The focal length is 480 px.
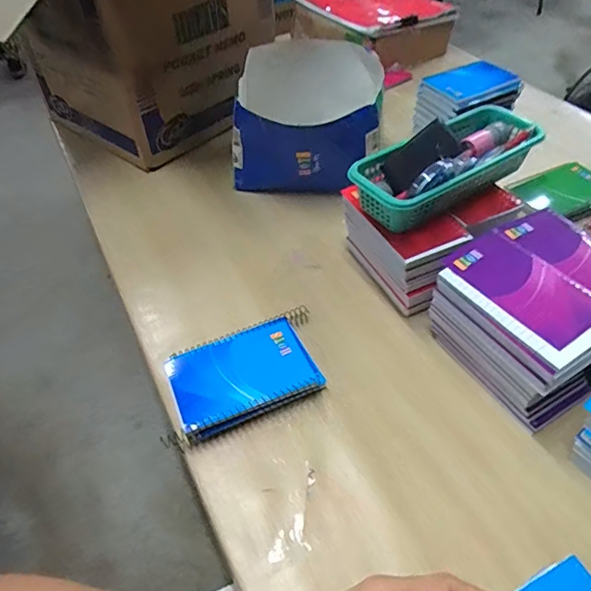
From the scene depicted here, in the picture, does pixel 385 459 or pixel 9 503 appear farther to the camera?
pixel 9 503

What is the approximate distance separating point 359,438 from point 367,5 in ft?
3.704

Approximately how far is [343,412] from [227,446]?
11.5cm

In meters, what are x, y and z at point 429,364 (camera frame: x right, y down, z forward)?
(0.142, 0.073, 0.507)

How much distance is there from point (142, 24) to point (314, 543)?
0.665 meters

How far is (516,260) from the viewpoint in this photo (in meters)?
0.457

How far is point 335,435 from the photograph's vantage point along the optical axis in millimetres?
449

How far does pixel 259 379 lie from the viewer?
0.467 meters

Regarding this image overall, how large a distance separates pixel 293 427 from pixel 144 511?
3.455 ft

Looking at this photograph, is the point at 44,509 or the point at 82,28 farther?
the point at 44,509

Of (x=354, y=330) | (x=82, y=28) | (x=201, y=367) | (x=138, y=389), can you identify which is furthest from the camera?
(x=138, y=389)

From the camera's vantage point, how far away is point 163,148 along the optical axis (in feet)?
2.524

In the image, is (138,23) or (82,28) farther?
(82,28)

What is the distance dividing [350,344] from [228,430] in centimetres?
16.3

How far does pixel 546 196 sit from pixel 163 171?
1.927 ft

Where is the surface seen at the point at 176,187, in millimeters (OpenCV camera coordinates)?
(-194, -175, 776)

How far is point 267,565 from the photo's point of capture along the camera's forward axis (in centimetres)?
36.9

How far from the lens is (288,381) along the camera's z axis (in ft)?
1.525

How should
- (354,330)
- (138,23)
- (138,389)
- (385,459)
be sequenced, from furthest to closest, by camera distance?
(138,389), (138,23), (354,330), (385,459)

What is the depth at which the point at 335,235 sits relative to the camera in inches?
25.50

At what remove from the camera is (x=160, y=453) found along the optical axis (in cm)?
139.5

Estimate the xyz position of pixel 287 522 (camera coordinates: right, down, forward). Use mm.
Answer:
(-7, 185, 391)

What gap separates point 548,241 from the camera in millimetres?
486
